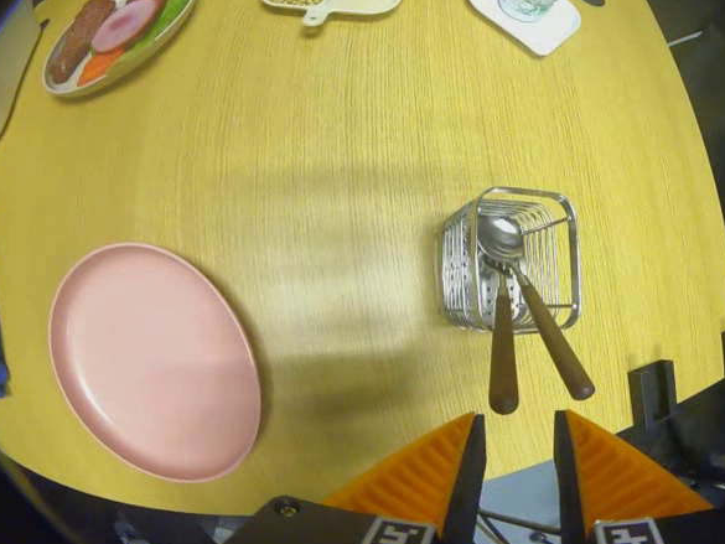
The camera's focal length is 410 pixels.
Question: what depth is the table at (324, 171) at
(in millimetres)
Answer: 345 millimetres

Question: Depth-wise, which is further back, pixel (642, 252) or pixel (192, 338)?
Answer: Pixel (642, 252)

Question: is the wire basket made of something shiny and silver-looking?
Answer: yes, it is

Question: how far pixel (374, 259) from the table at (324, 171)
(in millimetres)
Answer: 97 millimetres

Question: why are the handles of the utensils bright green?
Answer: they're not green, the handles are brown.

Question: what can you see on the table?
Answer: pink plate, wire basket, spoon and fork, plate of food, glass

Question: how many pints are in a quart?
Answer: there are 2 pints in a quart.

